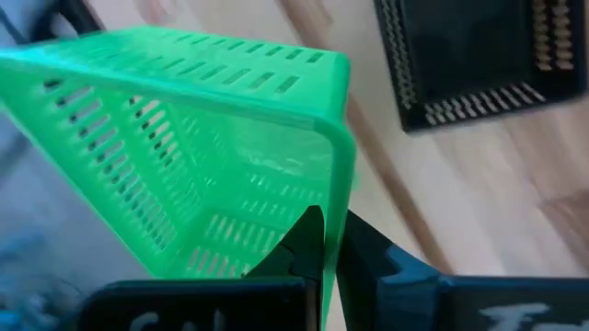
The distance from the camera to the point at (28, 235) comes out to 2287 millimeters.
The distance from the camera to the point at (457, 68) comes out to 249 millimeters.
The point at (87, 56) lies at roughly 94 millimeters from the camera.
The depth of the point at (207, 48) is 110 millimeters.
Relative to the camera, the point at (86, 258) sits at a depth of 2102 millimeters.
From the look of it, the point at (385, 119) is 284 millimeters from the camera.
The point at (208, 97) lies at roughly 70 millimeters from the camera.
